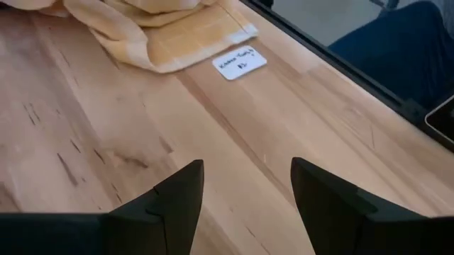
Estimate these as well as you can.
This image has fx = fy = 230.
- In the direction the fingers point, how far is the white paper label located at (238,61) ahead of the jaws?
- 16.3 centimetres
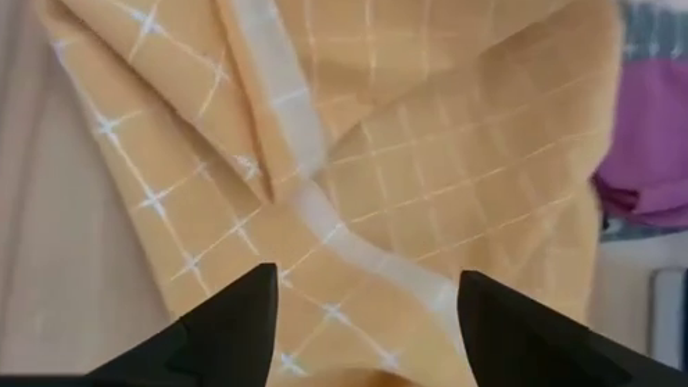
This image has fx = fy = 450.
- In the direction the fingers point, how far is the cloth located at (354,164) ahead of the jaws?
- 14.9 centimetres
